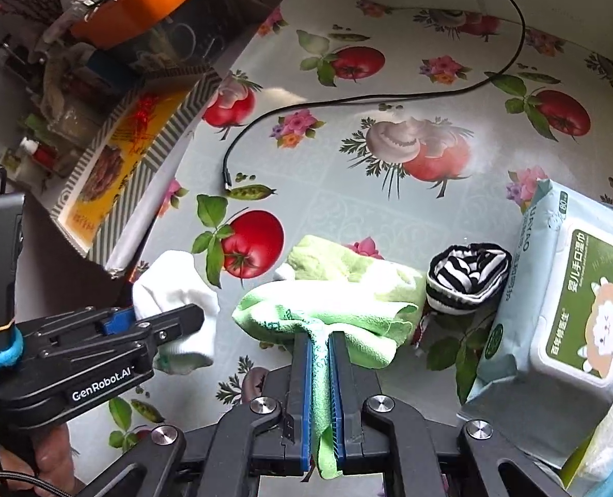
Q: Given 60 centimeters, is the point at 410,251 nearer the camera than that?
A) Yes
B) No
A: A)
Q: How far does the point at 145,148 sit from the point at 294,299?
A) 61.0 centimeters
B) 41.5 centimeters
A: B)
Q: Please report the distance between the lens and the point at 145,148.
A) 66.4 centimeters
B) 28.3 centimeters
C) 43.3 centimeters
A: C)
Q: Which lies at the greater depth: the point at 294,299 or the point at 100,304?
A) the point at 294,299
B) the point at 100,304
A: B)
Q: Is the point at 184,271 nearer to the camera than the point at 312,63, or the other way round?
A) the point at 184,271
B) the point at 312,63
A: A)
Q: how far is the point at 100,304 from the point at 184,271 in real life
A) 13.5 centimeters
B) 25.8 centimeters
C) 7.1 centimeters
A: B)
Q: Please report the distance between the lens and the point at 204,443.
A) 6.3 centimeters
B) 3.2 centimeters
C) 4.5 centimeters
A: A)
